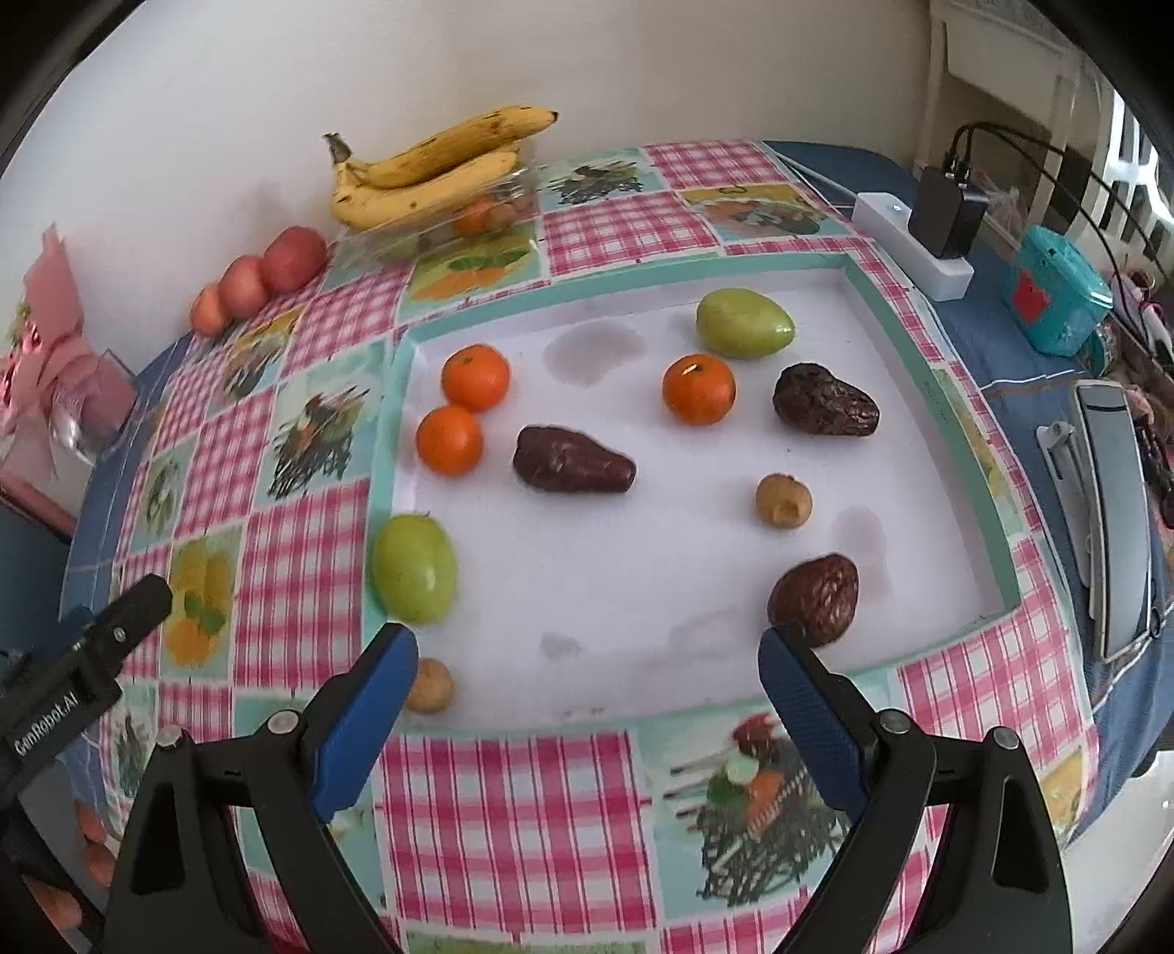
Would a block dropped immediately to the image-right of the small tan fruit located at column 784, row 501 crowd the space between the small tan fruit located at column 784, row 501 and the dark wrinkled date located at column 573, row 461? no
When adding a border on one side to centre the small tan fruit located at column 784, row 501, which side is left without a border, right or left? left
